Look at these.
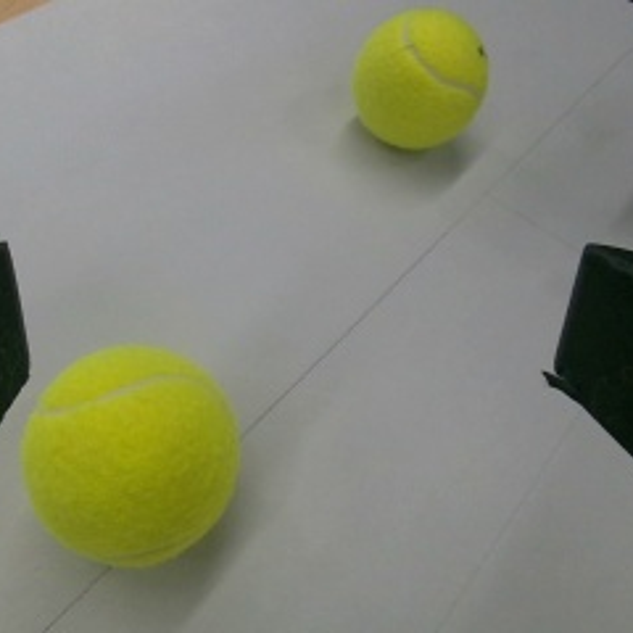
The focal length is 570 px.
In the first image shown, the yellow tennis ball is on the left.
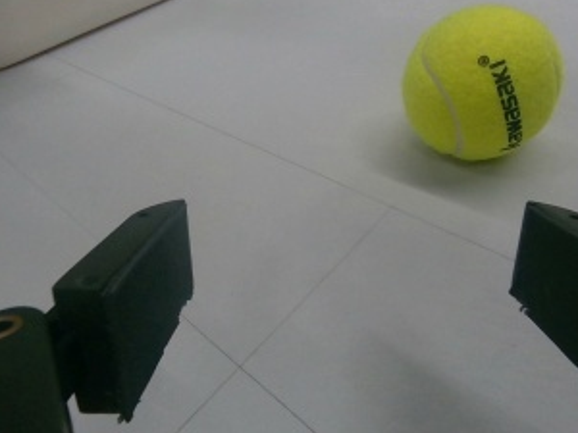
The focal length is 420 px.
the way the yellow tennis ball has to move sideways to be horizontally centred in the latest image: left.
